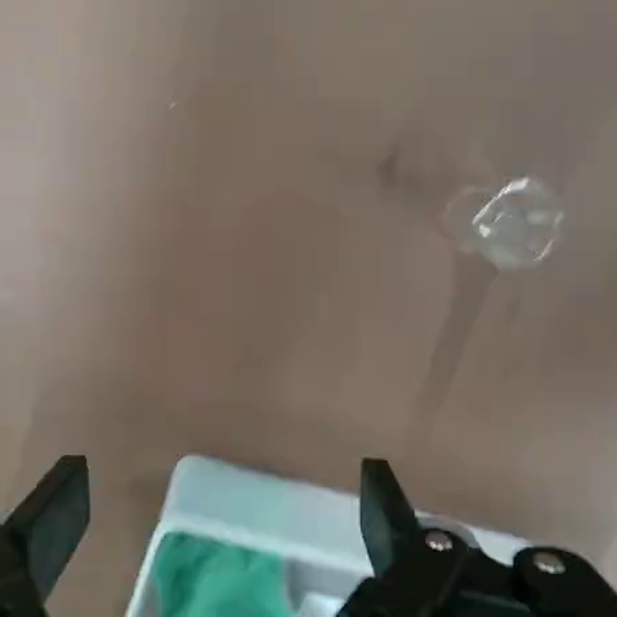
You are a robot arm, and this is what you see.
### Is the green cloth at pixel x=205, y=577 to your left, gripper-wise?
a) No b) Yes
b

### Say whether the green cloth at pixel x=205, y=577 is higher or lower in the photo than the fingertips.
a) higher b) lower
b

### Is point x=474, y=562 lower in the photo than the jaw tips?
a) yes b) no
a

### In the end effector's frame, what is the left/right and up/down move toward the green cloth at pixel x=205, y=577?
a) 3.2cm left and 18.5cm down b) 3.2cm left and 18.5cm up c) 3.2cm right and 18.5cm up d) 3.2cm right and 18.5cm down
a

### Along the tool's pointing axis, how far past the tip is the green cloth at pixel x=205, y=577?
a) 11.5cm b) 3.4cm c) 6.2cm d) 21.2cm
d

